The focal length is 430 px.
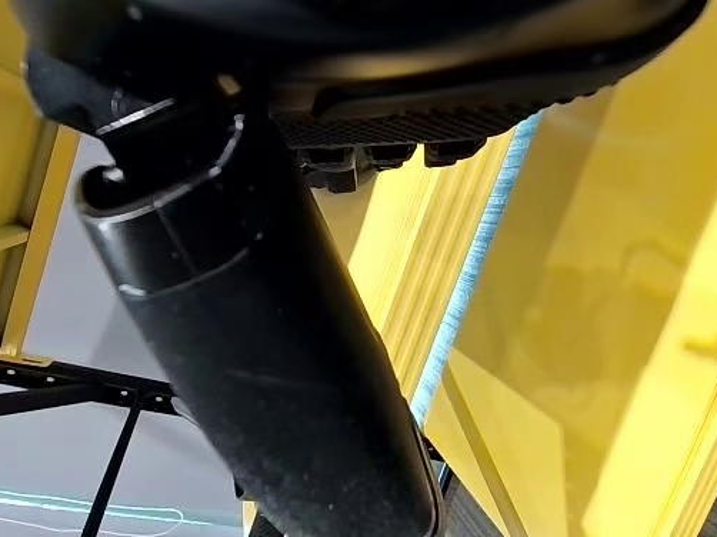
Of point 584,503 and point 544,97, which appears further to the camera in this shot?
point 584,503

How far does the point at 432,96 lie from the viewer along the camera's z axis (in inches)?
2.46

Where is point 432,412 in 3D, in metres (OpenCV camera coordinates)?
(0.144, 0.285, 0.870)

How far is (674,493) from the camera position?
1.499 feet

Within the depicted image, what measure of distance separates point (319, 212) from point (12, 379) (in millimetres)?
790

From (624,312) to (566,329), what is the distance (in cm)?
8.8

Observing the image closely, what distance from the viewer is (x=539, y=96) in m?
0.065

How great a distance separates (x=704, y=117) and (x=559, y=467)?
1.530 feet

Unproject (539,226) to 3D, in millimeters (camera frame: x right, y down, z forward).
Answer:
(298, -69, 730)

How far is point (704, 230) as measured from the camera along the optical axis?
49.7 centimetres

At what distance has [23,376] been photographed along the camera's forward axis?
25.21 inches

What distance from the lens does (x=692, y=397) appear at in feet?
1.523

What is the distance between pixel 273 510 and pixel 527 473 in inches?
25.54

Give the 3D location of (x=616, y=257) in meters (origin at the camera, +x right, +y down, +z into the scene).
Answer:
(0.337, -0.014, 0.585)

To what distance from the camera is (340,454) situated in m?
0.068

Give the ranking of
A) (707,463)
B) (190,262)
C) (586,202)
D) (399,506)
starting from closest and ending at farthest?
(190,262), (399,506), (707,463), (586,202)

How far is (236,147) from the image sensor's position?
51mm

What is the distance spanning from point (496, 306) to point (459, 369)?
5.53 inches

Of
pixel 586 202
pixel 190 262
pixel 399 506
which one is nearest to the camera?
pixel 190 262

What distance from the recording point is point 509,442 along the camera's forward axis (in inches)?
26.18

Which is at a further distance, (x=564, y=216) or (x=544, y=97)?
(x=564, y=216)

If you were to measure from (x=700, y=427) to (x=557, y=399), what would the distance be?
173 millimetres

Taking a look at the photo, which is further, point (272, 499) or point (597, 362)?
point (597, 362)
